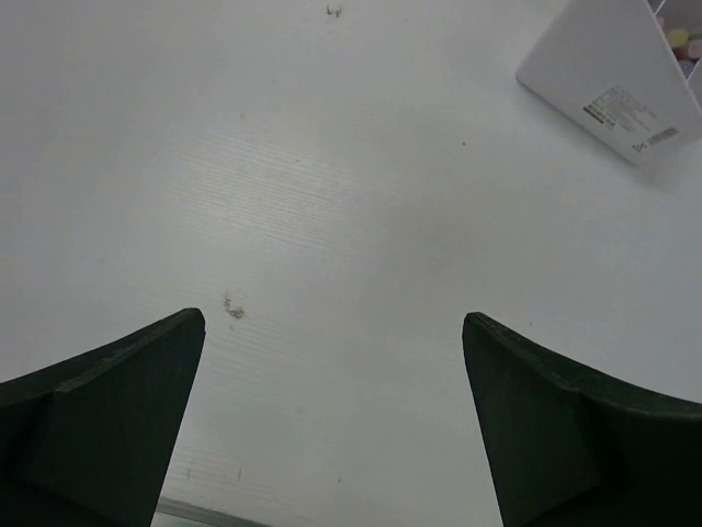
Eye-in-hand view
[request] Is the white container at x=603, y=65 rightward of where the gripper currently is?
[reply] Yep.
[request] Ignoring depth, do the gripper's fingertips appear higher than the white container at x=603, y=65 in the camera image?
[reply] Nope.
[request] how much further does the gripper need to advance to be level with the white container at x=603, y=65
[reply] 24.0 cm.
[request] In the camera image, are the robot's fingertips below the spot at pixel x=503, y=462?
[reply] Nope.
